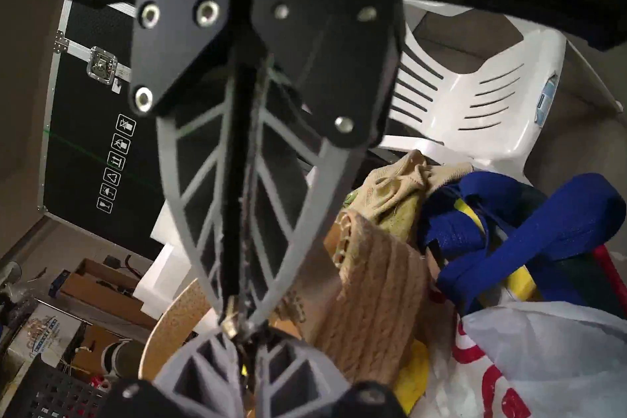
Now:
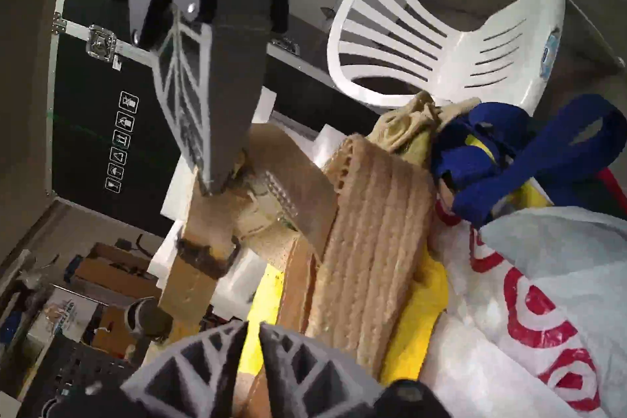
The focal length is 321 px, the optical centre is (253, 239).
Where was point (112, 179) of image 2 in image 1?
[104, 199]
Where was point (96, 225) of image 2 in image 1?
[85, 243]
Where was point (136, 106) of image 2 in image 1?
[132, 129]
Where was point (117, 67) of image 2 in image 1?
[116, 89]
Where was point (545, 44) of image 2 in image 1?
[541, 90]
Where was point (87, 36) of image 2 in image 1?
[88, 57]
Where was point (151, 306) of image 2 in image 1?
[128, 349]
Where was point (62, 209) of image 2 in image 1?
[51, 225]
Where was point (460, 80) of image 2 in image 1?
[454, 123]
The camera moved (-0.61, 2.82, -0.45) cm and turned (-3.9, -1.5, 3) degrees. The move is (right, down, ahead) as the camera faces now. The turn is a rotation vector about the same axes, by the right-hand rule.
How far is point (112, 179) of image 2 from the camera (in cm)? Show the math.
Same point in image 1: (104, 199)
Lens distortion: small
Without the rotation = (104, 199) rotated by (3.9, 1.5, -3) degrees = (110, 185)
Disparity in y = 185 - 179 = 6 px, too small to triangulate
Estimated depth ≈ 137.1 cm
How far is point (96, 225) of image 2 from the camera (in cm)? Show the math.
Same point in image 1: (85, 243)
Lens distortion: small
Without the rotation = (85, 243) rotated by (3.9, 1.5, -3) degrees = (95, 230)
Disparity in y = 230 - 225 = 5 px, too small to triangulate
Estimated depth ≈ 310.5 cm
